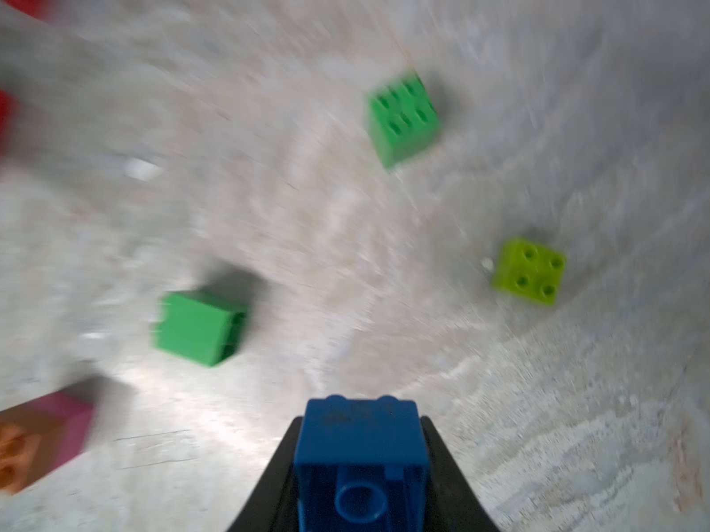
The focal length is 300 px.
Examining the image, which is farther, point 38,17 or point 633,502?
point 38,17

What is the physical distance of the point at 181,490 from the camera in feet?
0.658

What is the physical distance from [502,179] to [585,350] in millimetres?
119

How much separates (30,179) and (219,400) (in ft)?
0.652

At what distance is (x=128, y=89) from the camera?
0.212 m

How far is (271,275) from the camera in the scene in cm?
20.5

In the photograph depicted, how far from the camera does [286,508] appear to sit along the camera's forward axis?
2.58 inches

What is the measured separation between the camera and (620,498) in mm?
195

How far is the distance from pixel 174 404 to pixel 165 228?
4.44 inches

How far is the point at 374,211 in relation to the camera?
20.6 cm

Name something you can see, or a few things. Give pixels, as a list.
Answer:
- gripped brick [358, 459]

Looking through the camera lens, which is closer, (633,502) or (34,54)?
(633,502)

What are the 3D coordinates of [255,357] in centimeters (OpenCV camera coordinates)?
(-6.7, 5.8, 20.3)

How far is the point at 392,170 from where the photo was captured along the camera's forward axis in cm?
20.7

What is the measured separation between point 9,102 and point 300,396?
0.937 ft

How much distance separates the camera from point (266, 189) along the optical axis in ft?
0.681

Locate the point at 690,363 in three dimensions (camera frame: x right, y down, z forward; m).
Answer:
(0.221, 0.060, 0.197)
